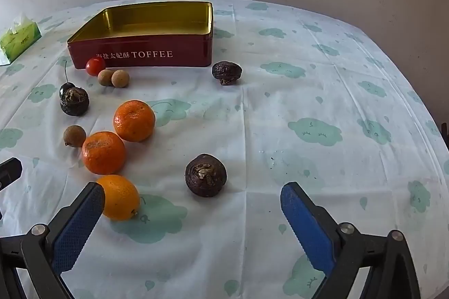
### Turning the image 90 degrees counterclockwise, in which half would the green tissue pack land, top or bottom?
bottom

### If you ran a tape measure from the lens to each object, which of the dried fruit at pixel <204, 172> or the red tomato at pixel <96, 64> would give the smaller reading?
the dried fruit

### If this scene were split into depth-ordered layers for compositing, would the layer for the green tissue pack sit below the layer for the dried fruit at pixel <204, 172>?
yes

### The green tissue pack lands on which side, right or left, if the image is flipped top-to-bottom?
left

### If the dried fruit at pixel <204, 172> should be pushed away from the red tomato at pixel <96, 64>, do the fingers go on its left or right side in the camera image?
left

